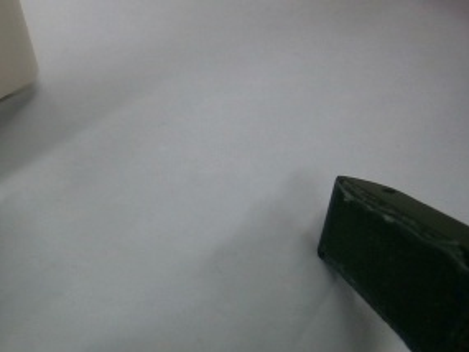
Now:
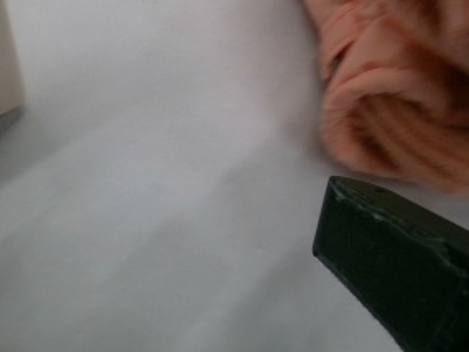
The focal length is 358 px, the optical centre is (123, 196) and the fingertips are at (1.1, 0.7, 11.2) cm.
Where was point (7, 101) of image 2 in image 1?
[16, 77]
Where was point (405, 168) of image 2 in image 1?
out of view
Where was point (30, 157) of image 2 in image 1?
[44, 141]
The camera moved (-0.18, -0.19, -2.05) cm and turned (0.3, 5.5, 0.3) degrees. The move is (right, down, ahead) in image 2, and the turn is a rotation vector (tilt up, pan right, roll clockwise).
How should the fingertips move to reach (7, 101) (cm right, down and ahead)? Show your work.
Match in image 1: (16, 77)
Lens distortion: small
Without the rotation = (16, 77) rotated by (-0.3, -5.5, -0.3) degrees = (-23, 76)
Disparity in x = -23 - 7 = -30 px
Pixels from centre = -23 - 123 = -146 px
Depth = (focal length × move right - pixels from centre × move ahead) / disparity = (358 × (-0.18) - (-146) × (-2.05)) / (-30) = (-64.44 - 299.3) / (-30) = -363.74 / (-30) = 12.1 cm
Right of the camera = (x - centre x) × depth / focal length = (7 - 123) × 12.1 / 358 = -3.9 cm
Down from the camera = (y - centre y) × depth / focal length = (101 - 196) × 12.1 / 358 = -3.2 cm
From the fingertips = (right, down, depth) - fingertips = (-3.9, -3.2, 12.1) - (1.1, 0.7, 11.2) = (-5.0, -3.9, 0.9) cm
Is that point where the fingertips would close? no
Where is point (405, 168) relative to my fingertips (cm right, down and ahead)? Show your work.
Match in image 1: out of view, so can't triangulate
Depth by eye ≈ 12.5 cm
Right of the camera ≈ 10.0 cm
Down from the camera ≈ -1.0 cm
From the fingertips = (right, down, depth) - fingertips = (10.0, -1.0, 12.5) - (1.1, 0.7, 11.2) = (8.9, -1.7, 1.3) cm
Is that point where the fingertips would close? no
